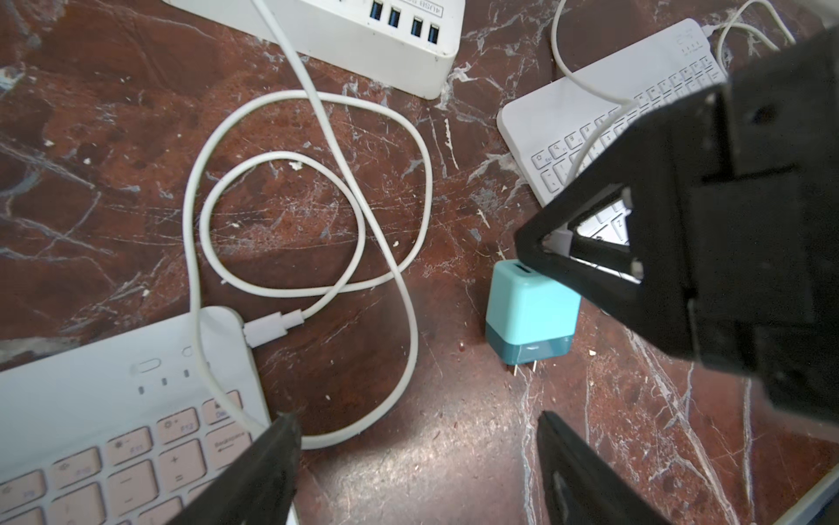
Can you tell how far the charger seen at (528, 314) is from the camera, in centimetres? 14.1
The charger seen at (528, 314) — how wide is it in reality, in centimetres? 4.4
